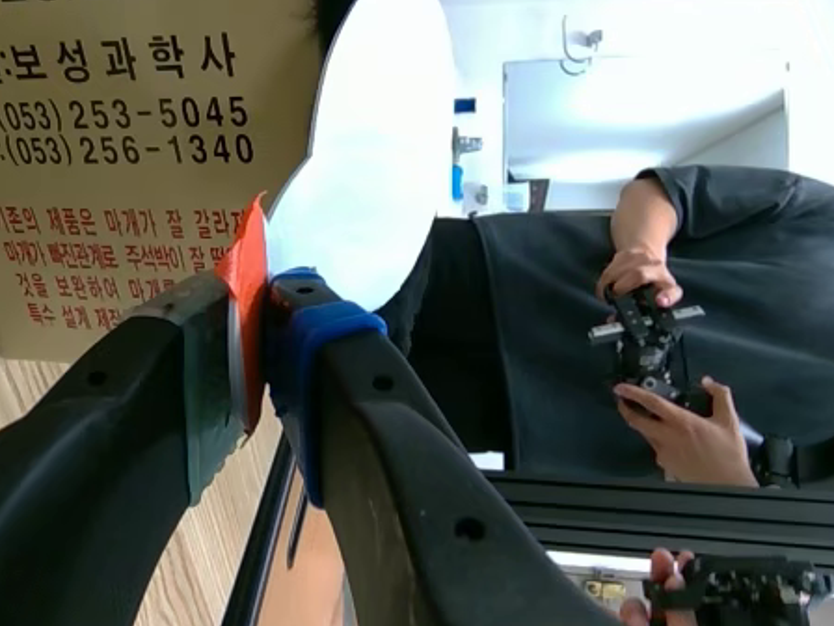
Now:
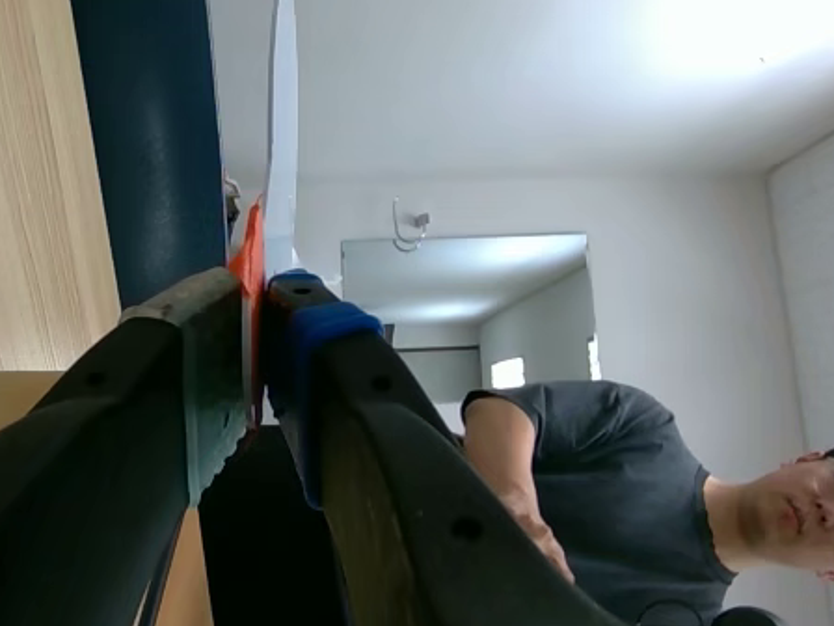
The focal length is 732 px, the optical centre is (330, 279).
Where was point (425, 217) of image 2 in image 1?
[598, 34]
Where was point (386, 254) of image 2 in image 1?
[551, 79]
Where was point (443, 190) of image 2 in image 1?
[622, 4]
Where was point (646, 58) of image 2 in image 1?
out of view
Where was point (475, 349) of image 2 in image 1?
hidden
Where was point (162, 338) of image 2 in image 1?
on the gripper
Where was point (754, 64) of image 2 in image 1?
out of view
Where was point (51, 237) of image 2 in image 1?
out of view
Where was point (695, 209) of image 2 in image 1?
out of view
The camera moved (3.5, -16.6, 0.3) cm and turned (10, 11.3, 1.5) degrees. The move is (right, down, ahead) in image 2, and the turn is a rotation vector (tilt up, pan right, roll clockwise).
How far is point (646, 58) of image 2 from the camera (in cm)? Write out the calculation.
Match in image 1: out of view, so can't triangulate
Depth ≈ 182.2 cm
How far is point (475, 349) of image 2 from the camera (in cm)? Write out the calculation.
Match in image 1: hidden, so can't triangulate
Depth ≈ 324.7 cm
